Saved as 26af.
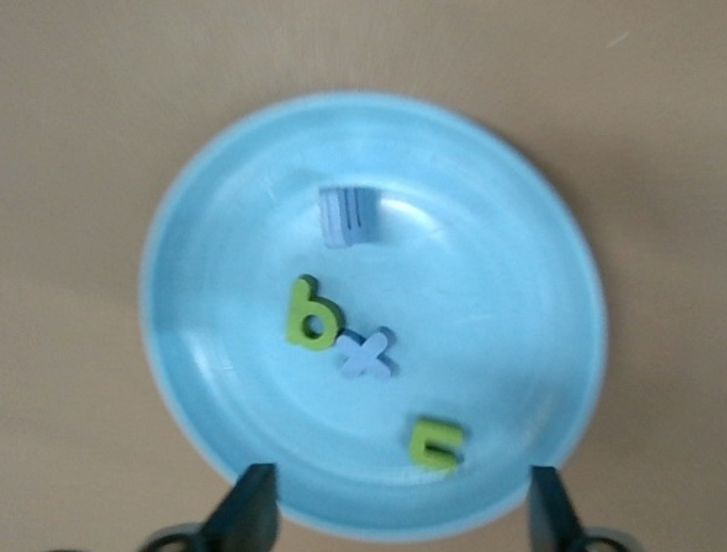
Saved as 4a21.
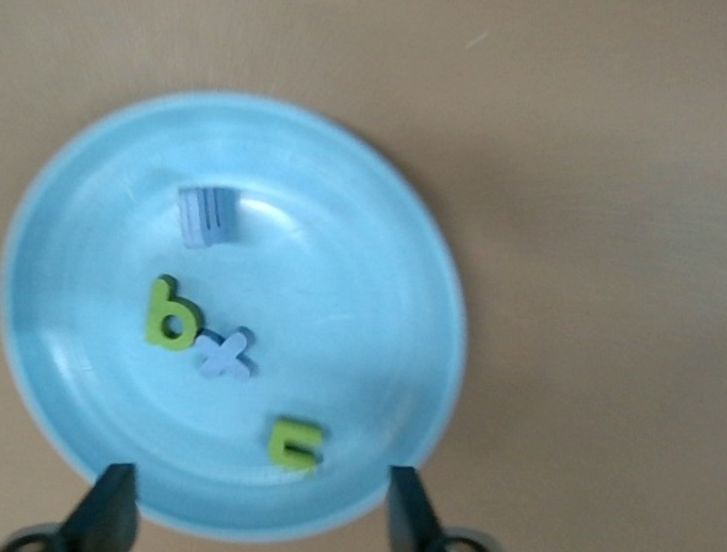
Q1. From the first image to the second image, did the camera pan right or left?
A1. right

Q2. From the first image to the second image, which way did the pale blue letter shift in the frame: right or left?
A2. left

